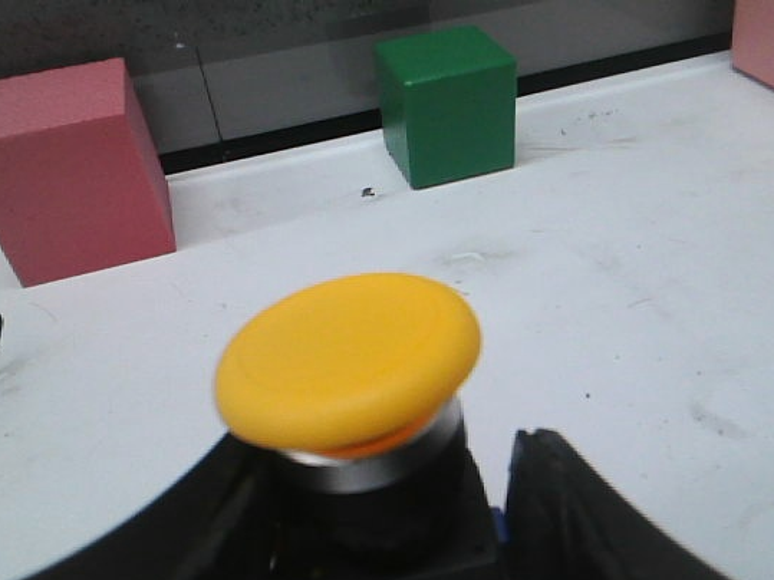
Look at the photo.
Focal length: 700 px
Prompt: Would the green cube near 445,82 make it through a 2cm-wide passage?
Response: no

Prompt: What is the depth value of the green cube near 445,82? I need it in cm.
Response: approximately 28.0cm

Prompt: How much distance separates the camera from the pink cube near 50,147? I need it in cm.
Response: approximately 24.7cm

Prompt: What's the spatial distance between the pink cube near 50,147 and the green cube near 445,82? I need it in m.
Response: approximately 0.147m

